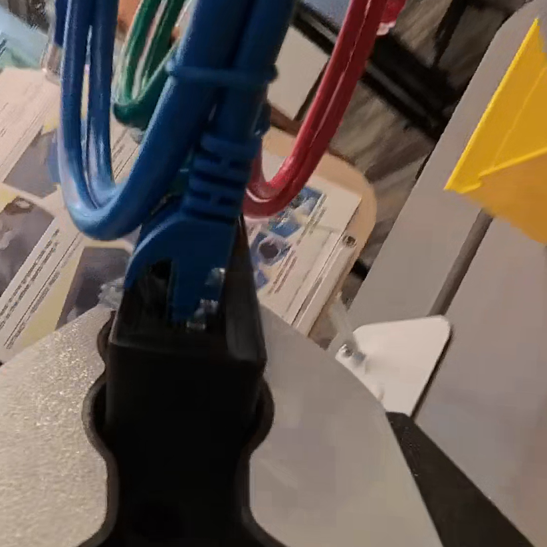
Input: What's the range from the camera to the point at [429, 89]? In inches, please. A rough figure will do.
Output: approx. 110 in
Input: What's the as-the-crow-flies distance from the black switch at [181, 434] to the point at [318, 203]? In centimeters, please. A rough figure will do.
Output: approx. 43 cm
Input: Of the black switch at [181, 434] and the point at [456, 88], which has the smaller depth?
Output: the black switch at [181, 434]
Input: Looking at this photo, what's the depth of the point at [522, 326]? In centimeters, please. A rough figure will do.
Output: approx. 47 cm
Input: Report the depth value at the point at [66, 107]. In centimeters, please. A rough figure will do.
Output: approx. 12 cm
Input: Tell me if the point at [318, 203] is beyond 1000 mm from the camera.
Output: no
